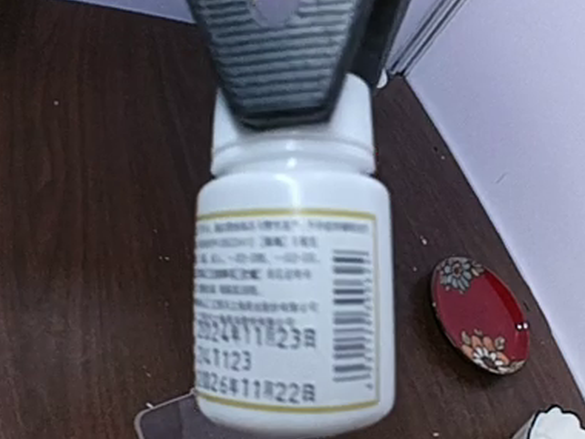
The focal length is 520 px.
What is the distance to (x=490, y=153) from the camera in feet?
2.59

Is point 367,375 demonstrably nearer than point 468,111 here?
Yes

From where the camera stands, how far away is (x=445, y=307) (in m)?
0.56

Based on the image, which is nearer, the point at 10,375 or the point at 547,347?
the point at 10,375

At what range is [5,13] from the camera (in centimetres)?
51.8

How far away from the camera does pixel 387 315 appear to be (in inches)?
3.10

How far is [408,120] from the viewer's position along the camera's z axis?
80.8 centimetres

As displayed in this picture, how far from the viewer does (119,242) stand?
426 mm

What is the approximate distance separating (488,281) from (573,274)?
151 millimetres

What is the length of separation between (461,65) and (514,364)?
526mm

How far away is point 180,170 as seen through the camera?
0.51 m

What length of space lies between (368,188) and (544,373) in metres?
0.63

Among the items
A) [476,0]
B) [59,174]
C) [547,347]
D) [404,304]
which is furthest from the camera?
[476,0]

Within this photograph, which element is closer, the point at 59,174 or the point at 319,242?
the point at 319,242

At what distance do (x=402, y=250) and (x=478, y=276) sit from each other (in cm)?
10.9

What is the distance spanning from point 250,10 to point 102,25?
1.971ft

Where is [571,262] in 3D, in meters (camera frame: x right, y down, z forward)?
(0.392, 0.064, 0.662)

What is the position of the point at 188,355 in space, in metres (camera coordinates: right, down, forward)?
(-0.082, 0.106, 0.395)

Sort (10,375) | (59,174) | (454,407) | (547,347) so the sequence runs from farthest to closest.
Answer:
(547,347) > (454,407) > (59,174) > (10,375)

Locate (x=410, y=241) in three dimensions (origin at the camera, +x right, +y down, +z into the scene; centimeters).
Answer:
(14.1, 2.6, 61.8)

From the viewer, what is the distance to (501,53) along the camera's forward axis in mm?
776

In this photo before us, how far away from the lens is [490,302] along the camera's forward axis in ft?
1.99

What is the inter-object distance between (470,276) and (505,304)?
0.200ft
